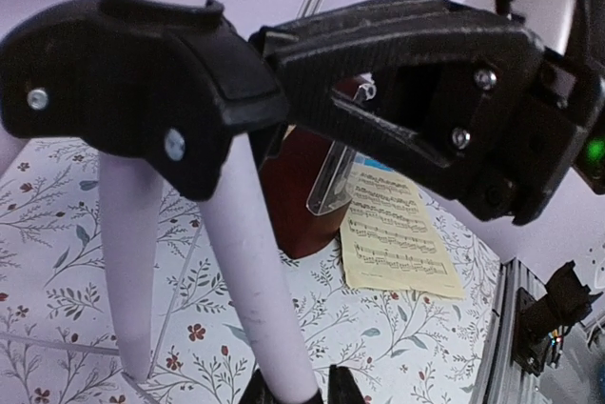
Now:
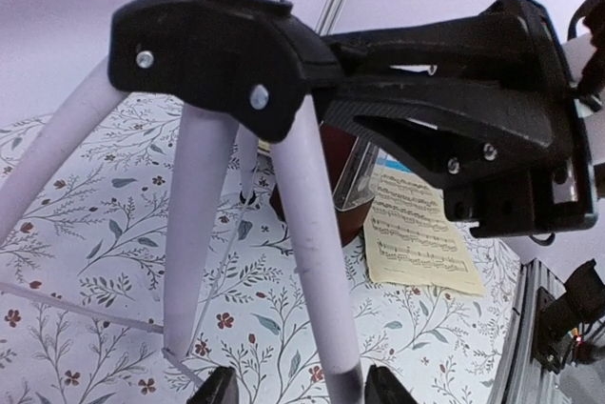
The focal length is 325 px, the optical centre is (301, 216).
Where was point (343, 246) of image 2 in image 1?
[319, 250]
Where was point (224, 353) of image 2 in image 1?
[196, 367]
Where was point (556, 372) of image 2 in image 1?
[537, 374]
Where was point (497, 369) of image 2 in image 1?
[476, 373]
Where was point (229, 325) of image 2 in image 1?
[201, 337]
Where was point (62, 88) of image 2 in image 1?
hidden
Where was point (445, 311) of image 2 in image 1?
[424, 315]
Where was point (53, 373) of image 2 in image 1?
[23, 392]
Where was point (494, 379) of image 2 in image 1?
[474, 384]
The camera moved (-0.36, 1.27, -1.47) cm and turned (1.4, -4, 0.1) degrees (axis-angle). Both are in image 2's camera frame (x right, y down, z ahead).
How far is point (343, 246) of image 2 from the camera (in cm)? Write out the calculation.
Same point in image 1: (319, 250)
Lens distortion: small
Without the rotation = (319, 250) rotated by (-1.4, 4, -0.1) degrees = (342, 258)
Disparity in y = 258 - 246 = 12 px
Pixels from centre = 258 - 216 = 42 px
Depth = (focal length · move down - pixels from centre · move ahead) / disparity = (325 · 1.27 - 42 · (-1.47)) / 12 = (412.75 - (-61.74)) / 12 = 474.49 / 12 = 39.5 cm
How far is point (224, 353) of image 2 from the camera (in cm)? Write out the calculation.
Same point in image 1: (196, 367)
Lens distortion: too large to triangulate
Depth ≈ 25.5 cm
